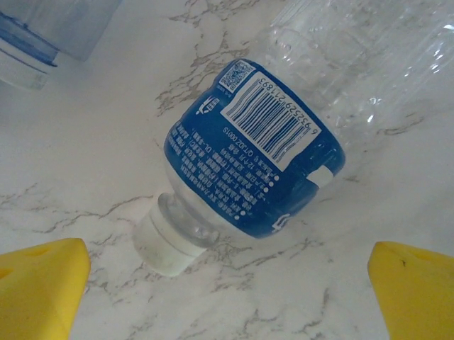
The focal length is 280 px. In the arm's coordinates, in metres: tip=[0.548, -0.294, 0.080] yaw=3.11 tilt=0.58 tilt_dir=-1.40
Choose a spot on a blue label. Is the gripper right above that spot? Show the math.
Blue label: at (255, 156)
Spot straight below the gripper: (243, 227)
Error right in the image ≈ 0.009 m
Error up in the image ≈ 0.034 m
Image right, in the arm's axes = (cos(yaw), sin(yaw)) = (cos(3.11), sin(3.11)) = (-1.000, 0.032)
Image up, in the arm's axes = (-sin(yaw), cos(yaw)) = (-0.032, -1.000)
Move = error right * image right + error up * image up = 0.009 * (-1.000, 0.032) + 0.034 * (-0.032, -1.000) = (-0.010, -0.034) m
Goal = tip + move = (0.548, -0.294) + (-0.010, -0.034) = (0.538, -0.328) m
Distance to move = sqrt((-0.010)^2 + (-0.034)^2) = 0.035 m
Lined up (within 0.02 m)? 0.035 >= 0.02, so no
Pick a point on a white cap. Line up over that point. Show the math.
White cap: at (166, 247)
Spot straight below the gripper: (243, 227)
Error right in the image ≈ -0.028 m
Error up in the image ≈ -0.001 m
Image right, in the arm's axes = (cos(yaw), sin(yaw)) = (cos(3.11), sin(3.11)) = (-1.000, 0.032)
Image up, in the arm's axes = (-sin(yaw), cos(yaw)) = (-0.032, -1.000)
Move = error right * image right + error up * image up = -0.028 * (-1.000, 0.032) + (-0.001) * (-0.032, -1.000) = (0.028, 0.000) m
Goal = tip + move = (0.548, -0.294) + (0.028, 0.000) = (0.576, -0.294) m
Distance to move = sqrt(0.028^2 + 0.000^2) = 0.028 m
Lined up already (within 0.02 m)? 0.028 >= 0.02, so no
